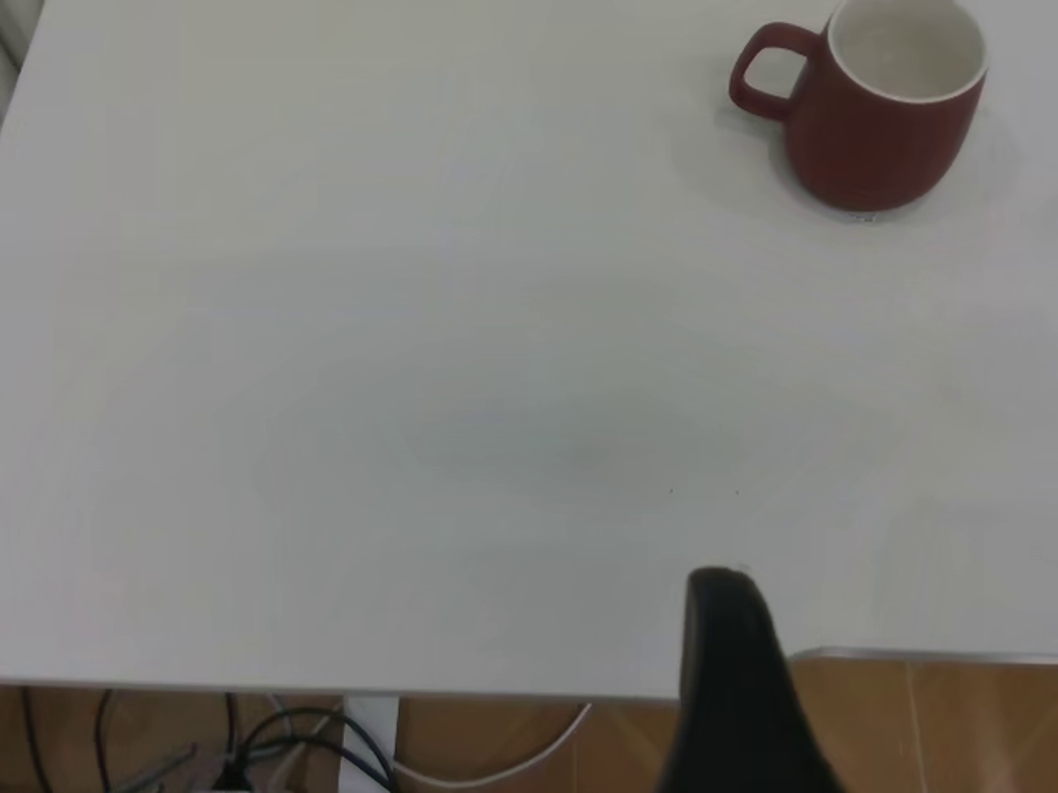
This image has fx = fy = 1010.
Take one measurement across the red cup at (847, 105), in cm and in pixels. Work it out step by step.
Real size ≈ 13.0 cm
Edges: (739, 105), (976, 105)
Size in pixels = 976 - 739 = 237 px
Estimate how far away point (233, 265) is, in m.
0.564
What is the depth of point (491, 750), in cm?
124.5
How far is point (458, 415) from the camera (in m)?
0.525
